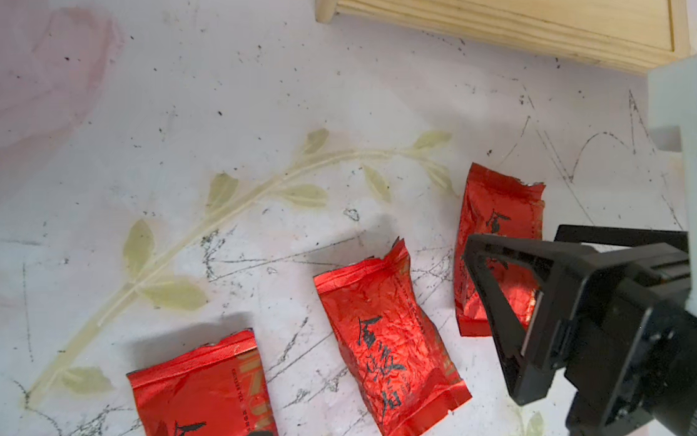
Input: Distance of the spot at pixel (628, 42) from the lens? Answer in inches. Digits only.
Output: 11
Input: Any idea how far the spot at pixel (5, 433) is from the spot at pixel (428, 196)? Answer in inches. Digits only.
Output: 9
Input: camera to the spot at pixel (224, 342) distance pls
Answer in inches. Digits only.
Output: 9
